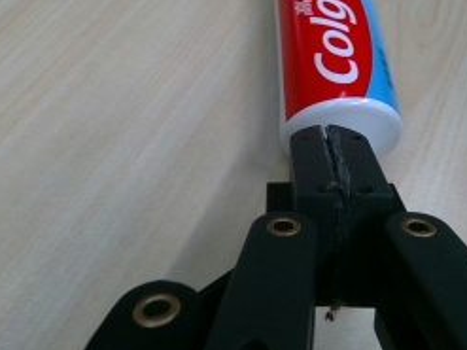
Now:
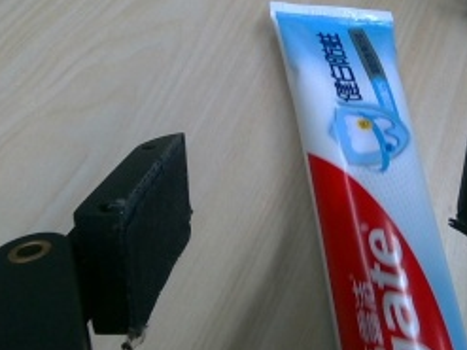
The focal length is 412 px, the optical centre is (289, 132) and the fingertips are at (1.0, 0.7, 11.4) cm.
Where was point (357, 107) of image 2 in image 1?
out of view
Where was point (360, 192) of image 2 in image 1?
out of view
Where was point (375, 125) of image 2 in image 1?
out of view
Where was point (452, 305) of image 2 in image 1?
[370, 5]
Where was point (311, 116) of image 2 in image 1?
out of view
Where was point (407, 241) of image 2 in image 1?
out of view
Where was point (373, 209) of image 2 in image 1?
out of view
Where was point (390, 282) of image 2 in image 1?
out of view
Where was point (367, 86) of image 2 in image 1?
out of view
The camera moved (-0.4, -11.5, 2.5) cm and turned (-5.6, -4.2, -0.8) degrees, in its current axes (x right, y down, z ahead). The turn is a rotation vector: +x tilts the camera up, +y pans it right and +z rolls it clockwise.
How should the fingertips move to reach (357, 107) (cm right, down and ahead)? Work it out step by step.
Same point in image 1: out of view, so can't triangulate
Depth by eye ~ 15.2 cm
Right of the camera = (x - centre x) * depth / focal length = (357 - 289) * 15.2 / 412 = 2.5 cm
Down from the camera = (y - centre y) * depth / focal length = (107 - 132) * 15.2 / 412 = -0.9 cm
From the fingertips = (right, down, depth) - fingertips = (2.5, -0.9, 15.2) - (1.0, 0.7, 11.4) = (1.5, -1.6, 3.8) cm
Is that point where the fingertips would close? no
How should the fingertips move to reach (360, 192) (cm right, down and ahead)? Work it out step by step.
Same point in image 1: out of view, so can't triangulate
Depth by eye ~ 13.1 cm
Right of the camera = (x - centre x) * depth / focal length = (360 - 289) * 13.1 / 412 = 2.3 cm
Down from the camera = (y - centre y) * depth / focal length = (192 - 132) * 13.1 / 412 = 1.9 cm
From the fingertips = (right, down, depth) - fingertips = (2.3, 1.9, 13.1) - (1.0, 0.7, 11.4) = (1.3, 1.2, 1.7) cm
Is that point where the fingertips would close? maybe
